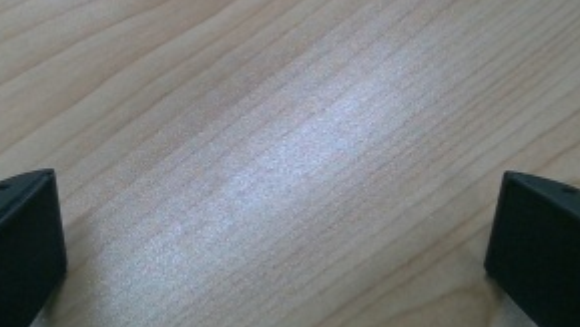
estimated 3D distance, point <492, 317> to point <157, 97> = 96 millimeters
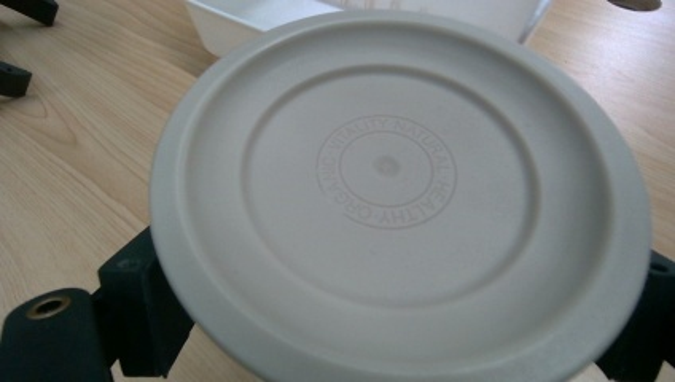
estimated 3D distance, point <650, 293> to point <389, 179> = 54 millimeters
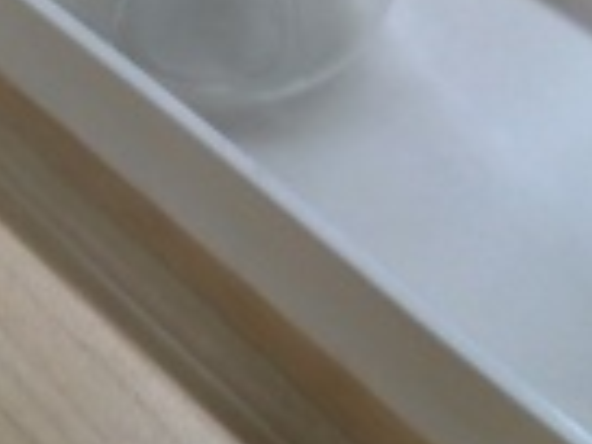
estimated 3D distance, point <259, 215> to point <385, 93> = 79 millimeters
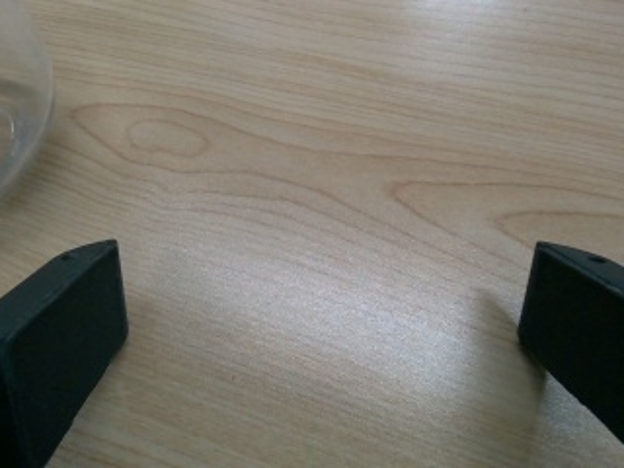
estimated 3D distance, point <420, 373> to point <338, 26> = 117 millimeters
